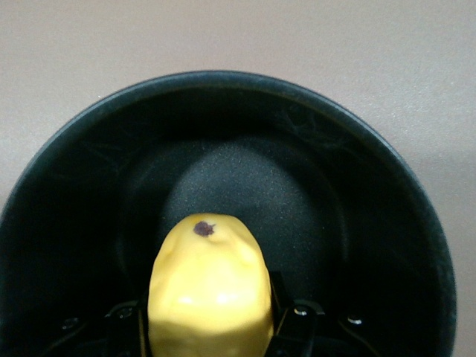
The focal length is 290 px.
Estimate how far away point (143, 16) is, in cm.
18.4
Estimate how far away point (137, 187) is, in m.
0.179
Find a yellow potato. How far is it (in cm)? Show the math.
Position in the image: (209, 291)
Edge pixels: (149, 285), (270, 285)
Size in pixels = 270 - 149 = 121 px
Real size ~ 5.1 cm
Distance = focal length * real size / size in pixels = 290 * 5.1 / 121 = 12.2 cm
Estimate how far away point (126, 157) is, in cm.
15.6
